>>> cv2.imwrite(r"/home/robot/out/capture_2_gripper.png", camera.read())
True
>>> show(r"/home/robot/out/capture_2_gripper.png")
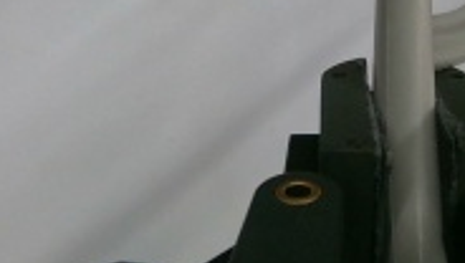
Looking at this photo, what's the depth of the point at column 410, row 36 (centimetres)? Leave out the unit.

8.7

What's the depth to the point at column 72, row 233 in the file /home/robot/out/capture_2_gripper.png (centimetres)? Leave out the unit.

26.1

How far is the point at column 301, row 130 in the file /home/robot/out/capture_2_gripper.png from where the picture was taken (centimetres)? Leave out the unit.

27.8

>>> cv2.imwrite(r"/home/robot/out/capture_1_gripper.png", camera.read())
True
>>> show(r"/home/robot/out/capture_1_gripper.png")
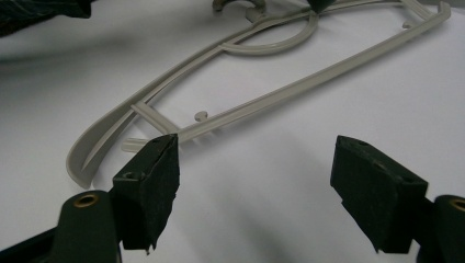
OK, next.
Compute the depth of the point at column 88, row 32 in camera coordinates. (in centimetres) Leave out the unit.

28.3

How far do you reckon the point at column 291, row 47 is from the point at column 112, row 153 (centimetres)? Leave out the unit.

19.6

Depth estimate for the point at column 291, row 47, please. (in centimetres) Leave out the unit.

24.4

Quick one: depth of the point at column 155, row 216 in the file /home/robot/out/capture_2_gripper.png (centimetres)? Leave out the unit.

26.2

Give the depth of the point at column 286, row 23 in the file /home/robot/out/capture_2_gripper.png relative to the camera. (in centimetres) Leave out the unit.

30.8

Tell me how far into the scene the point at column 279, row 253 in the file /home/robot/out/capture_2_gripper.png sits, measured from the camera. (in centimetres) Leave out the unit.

6.2

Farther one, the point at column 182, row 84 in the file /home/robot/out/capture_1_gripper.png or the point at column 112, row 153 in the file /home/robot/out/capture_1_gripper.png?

point at column 182, row 84 in the file /home/robot/out/capture_1_gripper.png

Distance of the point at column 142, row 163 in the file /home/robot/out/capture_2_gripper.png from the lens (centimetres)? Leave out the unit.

27.4

